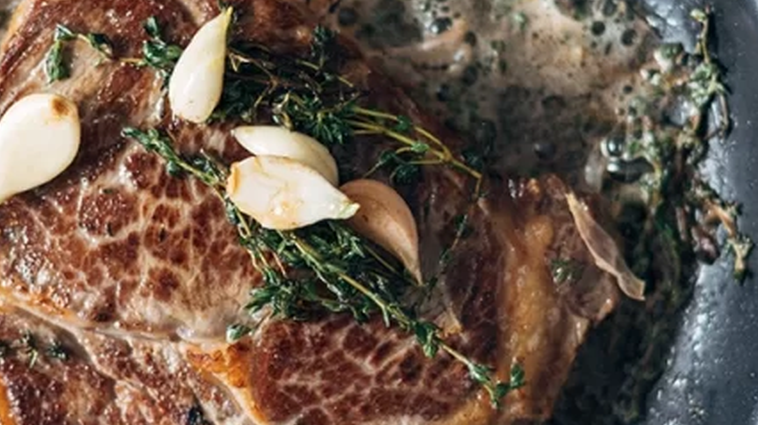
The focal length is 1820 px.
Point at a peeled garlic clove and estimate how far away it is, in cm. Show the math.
Position in the image: (285, 192)
Endpoints: (226, 180), (356, 210)
Size in pixels = √((356 − 226)² + (210 − 180)²) = 133 px
Physical size ≈ 3.0 cm
Depth = focal length × physical size ÷ size in pixels = 1820 × 3.0 ÷ 133 = 41.1 cm
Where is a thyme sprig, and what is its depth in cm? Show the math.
Position in the image: (324, 271)
Endpoints: (121, 132), (516, 388)
Size in pixels = √((516 − 121)² + (388 − 132)²) = 471 px
Physical size ≈ 10.8 cm
Depth = focal length × physical size ÷ size in pixels = 1820 × 10.8 ÷ 471 = 41.7 cm
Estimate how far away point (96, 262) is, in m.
0.416
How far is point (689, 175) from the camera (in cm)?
46.5
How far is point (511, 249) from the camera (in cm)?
44.0
